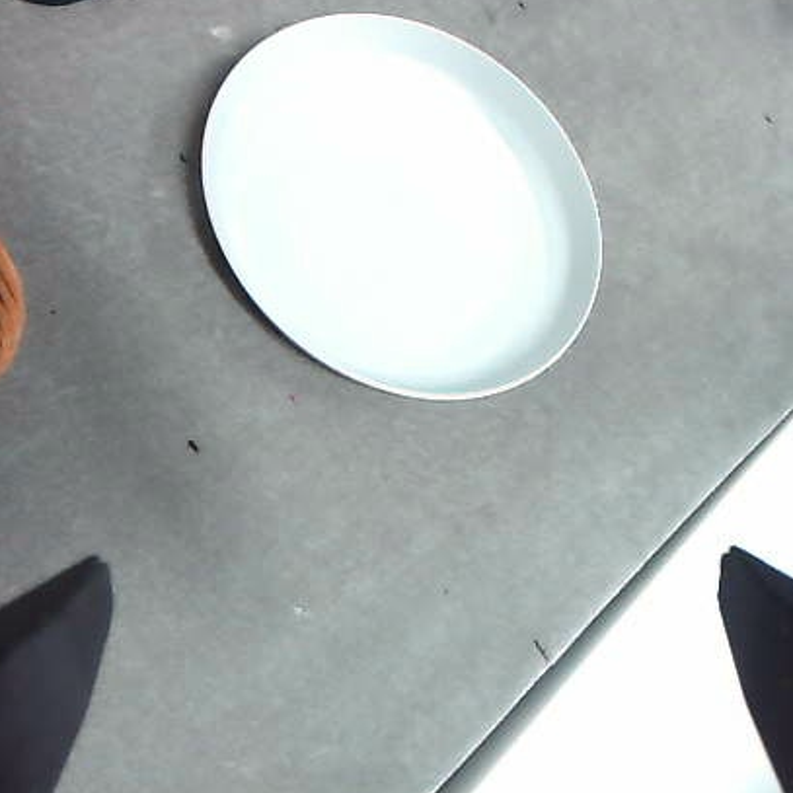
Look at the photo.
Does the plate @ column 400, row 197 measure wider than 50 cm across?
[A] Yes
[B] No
B
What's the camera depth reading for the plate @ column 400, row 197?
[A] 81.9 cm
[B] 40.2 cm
B
